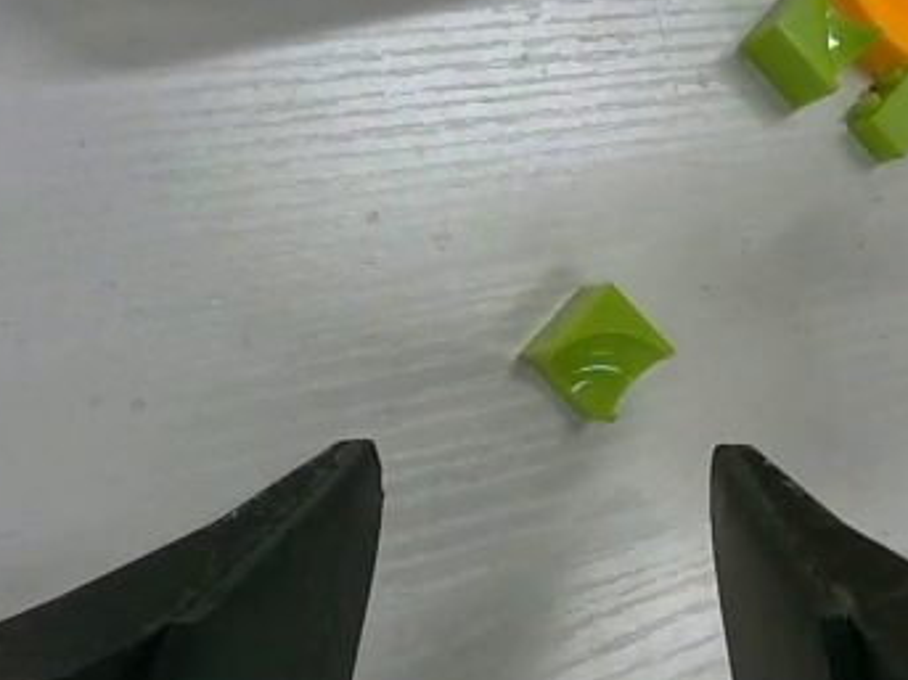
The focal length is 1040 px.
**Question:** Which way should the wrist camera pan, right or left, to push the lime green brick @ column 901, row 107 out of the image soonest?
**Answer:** left

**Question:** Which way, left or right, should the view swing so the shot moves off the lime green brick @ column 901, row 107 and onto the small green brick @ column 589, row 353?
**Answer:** left

